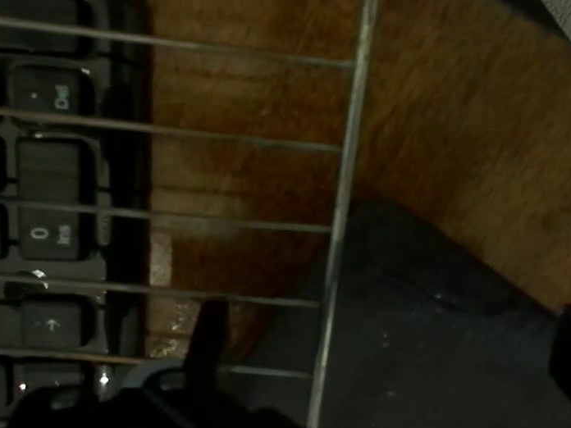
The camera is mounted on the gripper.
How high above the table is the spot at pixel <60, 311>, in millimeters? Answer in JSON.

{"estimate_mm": 20}

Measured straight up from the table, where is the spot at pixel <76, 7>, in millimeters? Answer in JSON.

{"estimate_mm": 21}

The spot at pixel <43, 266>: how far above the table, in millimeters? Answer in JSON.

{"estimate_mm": 18}

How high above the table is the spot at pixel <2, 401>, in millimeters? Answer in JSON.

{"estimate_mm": 20}

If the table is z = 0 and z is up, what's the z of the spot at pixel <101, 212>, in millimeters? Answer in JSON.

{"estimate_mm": 17}

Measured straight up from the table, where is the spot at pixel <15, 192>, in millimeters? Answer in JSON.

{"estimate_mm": 19}

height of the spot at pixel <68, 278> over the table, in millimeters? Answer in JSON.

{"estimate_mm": 17}

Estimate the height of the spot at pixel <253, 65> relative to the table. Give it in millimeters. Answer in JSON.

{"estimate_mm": 0}

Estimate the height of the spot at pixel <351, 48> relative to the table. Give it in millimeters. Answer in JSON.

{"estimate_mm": 0}

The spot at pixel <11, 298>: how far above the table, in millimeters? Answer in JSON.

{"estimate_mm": 19}

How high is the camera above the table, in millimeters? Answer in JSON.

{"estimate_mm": 191}

